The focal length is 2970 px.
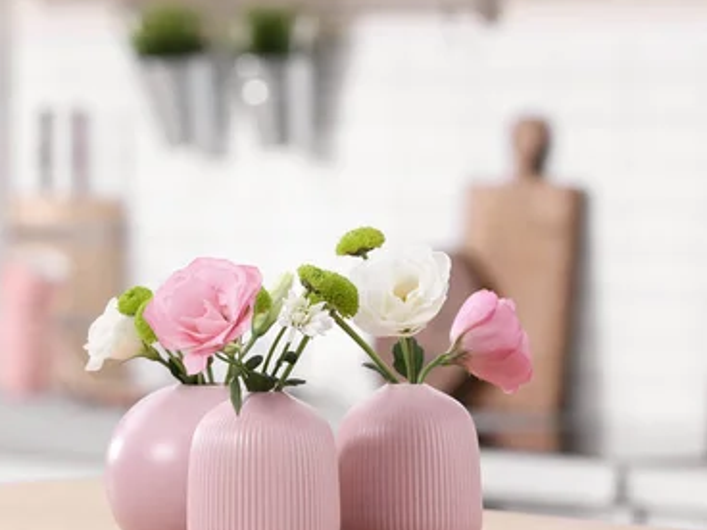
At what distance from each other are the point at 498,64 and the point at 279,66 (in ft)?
1.45

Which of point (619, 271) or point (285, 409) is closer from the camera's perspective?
point (285, 409)

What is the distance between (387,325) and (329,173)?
341 centimetres

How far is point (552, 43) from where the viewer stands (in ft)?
17.7

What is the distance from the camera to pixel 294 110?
223 inches

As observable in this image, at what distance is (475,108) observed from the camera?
18.1ft

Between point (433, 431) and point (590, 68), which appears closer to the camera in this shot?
point (433, 431)

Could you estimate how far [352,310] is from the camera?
7.56 feet

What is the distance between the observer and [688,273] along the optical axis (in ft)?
17.1

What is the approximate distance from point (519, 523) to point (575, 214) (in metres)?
2.53

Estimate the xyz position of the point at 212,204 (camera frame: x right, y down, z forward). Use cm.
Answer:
(-28, -12, 593)

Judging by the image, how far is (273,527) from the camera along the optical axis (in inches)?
90.8

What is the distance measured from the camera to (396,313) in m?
2.33

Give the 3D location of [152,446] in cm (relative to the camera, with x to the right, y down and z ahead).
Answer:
(-17, 15, 246)

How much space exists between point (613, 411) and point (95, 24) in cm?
150

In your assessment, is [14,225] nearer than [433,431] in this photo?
No

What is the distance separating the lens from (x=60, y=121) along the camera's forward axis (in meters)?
5.97

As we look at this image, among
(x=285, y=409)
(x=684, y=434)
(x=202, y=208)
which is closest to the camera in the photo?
(x=285, y=409)

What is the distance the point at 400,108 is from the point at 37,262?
35.4 inches

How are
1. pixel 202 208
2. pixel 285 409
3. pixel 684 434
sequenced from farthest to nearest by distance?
pixel 202 208 > pixel 684 434 > pixel 285 409

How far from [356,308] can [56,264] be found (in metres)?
3.79

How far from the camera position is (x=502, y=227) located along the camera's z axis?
5.36 meters

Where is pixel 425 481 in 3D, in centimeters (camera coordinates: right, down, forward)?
(6, 17, 239)
